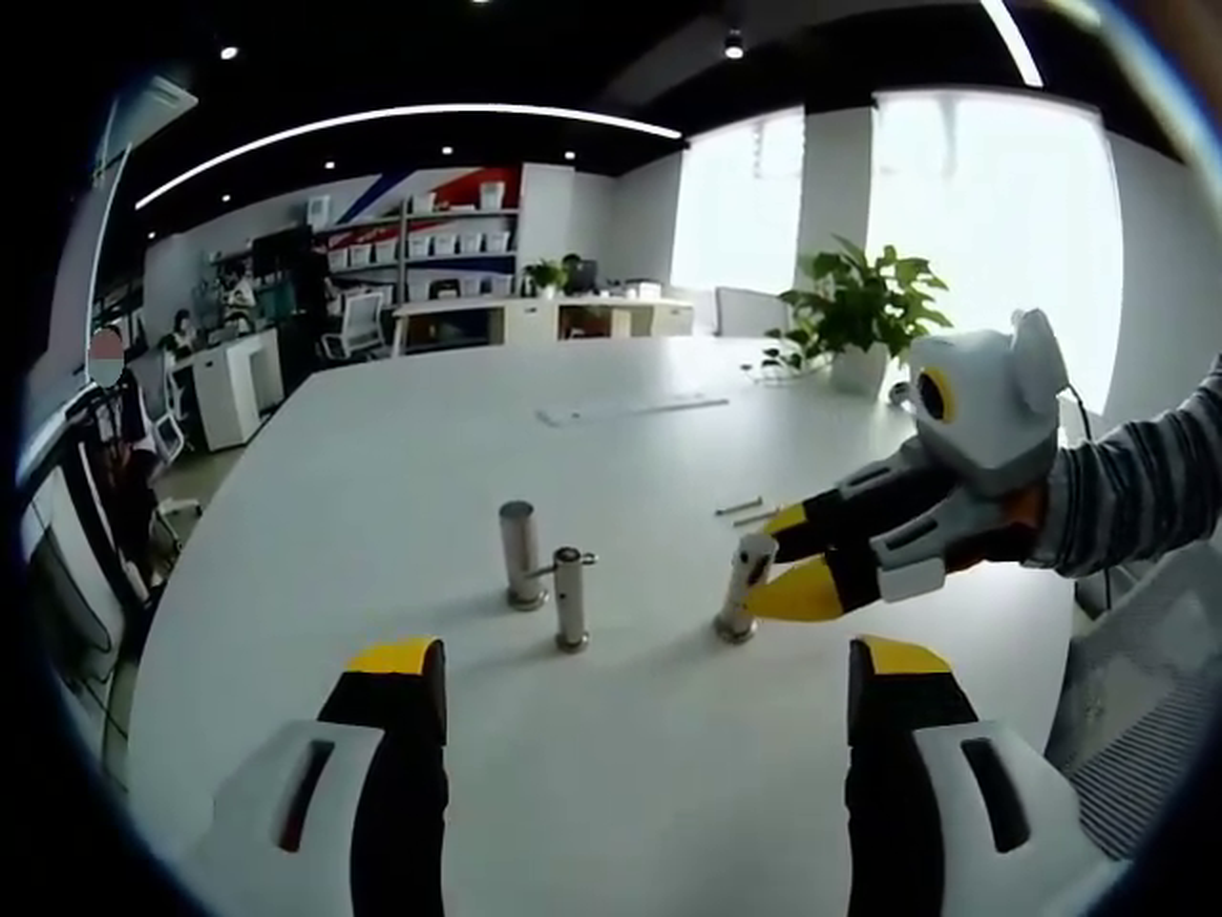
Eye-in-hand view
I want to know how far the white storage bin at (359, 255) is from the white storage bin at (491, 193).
Somewhere around 72.5 in.
